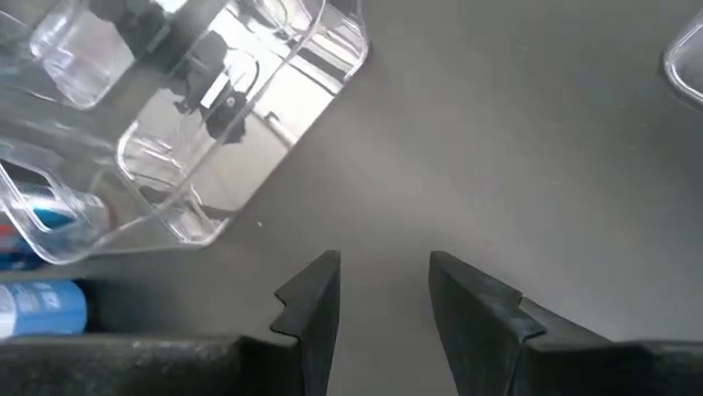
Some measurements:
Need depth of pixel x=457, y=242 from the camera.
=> 24.3 cm
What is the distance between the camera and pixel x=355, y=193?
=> 26.9 cm
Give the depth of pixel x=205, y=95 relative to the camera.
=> 32.4 cm
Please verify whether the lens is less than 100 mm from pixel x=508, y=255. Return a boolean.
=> false
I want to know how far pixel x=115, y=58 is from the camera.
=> 36.6 cm
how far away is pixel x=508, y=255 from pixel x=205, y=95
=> 28.6 cm
